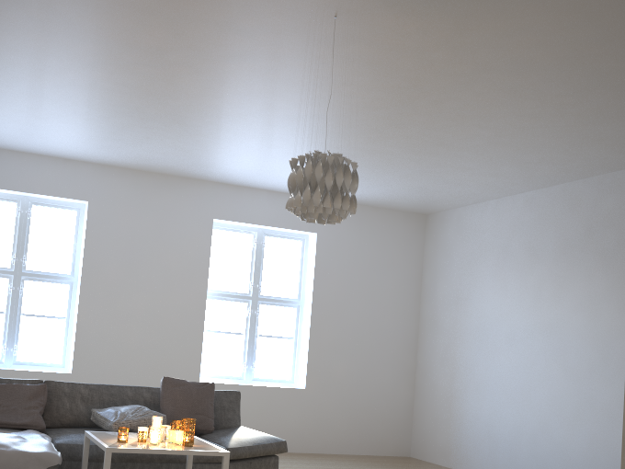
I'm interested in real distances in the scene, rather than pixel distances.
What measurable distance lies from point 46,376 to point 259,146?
3074mm

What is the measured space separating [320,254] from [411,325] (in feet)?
4.55

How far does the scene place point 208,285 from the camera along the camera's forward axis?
8.72 meters

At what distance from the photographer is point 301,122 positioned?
20.3ft

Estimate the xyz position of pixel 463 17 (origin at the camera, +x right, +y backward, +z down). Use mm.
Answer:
(743, -4176, -1071)

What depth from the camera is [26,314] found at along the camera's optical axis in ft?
25.9

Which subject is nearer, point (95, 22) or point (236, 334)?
point (95, 22)

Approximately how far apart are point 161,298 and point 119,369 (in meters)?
0.83

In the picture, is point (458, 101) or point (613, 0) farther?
point (458, 101)

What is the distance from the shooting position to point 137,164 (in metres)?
7.98

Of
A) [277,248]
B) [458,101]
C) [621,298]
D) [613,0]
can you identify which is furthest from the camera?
[277,248]

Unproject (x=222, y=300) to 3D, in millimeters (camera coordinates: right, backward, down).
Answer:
(-969, -8738, 710)

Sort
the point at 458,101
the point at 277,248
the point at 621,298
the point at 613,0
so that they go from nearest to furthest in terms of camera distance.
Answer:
the point at 613,0 < the point at 458,101 < the point at 621,298 < the point at 277,248

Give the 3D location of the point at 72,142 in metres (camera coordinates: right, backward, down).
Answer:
(-2.16, -7.26, -0.83)

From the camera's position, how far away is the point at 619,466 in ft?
21.3

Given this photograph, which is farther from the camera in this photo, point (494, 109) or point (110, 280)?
point (110, 280)

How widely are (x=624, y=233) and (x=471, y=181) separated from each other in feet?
4.88

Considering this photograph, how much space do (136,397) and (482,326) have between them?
3.97m

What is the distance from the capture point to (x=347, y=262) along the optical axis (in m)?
9.15

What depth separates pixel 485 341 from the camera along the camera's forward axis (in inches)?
326

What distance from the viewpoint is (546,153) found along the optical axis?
659 cm

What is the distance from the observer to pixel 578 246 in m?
7.29

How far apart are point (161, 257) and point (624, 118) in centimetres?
459
